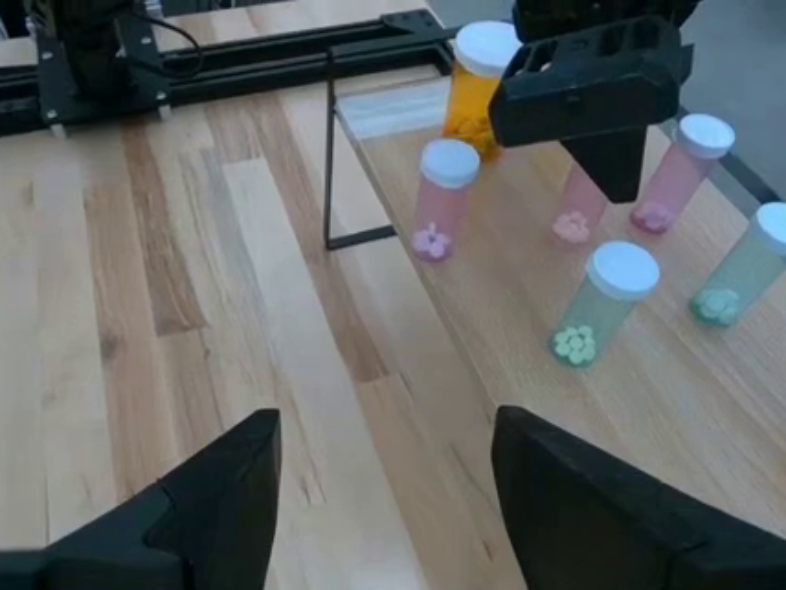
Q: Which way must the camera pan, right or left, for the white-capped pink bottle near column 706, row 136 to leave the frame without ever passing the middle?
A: left
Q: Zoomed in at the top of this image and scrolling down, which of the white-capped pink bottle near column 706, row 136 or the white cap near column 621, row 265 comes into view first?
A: the white-capped pink bottle
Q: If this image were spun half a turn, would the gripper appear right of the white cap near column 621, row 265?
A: yes
